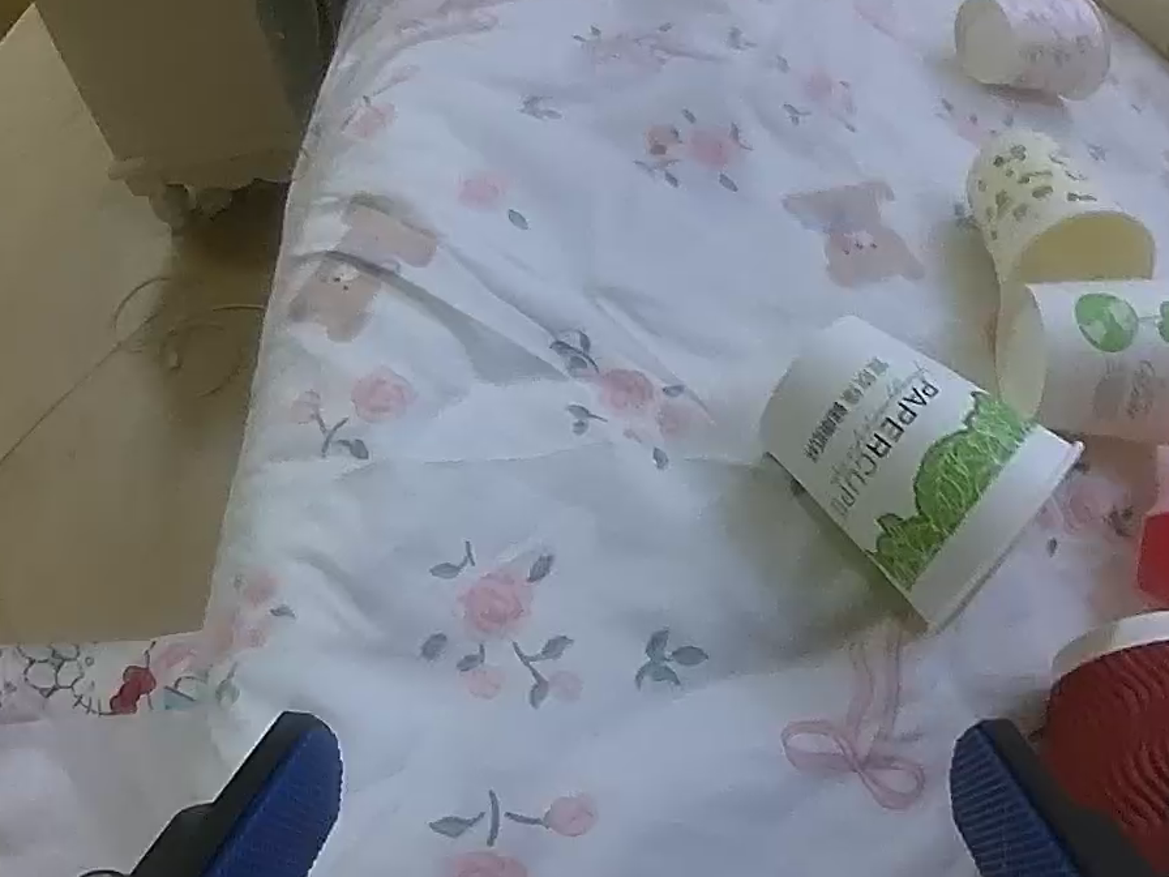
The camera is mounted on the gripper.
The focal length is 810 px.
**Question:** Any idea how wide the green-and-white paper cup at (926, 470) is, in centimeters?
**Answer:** Probably around 5.4 centimeters.

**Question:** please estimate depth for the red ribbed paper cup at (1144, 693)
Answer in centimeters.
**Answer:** It's about 19.2 centimeters away.

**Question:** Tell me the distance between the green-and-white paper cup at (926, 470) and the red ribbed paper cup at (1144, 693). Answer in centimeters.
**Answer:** Somewhere around 9.3 centimeters.

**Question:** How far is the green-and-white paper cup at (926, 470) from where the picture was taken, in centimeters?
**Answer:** The depth is 20.4 centimeters.

